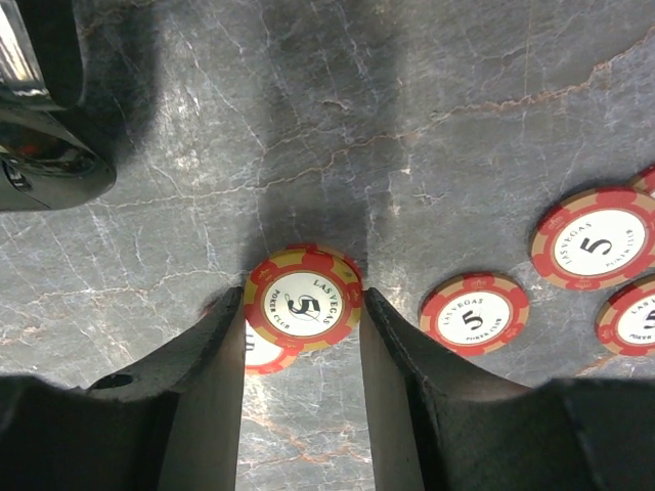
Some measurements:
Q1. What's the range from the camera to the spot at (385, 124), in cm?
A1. 12.6

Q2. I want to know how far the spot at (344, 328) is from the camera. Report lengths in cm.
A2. 14.7

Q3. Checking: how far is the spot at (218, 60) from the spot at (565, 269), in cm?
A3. 12.8

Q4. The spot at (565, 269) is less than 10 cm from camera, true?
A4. no

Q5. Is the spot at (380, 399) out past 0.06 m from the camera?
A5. yes

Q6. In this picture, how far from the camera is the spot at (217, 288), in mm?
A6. 157

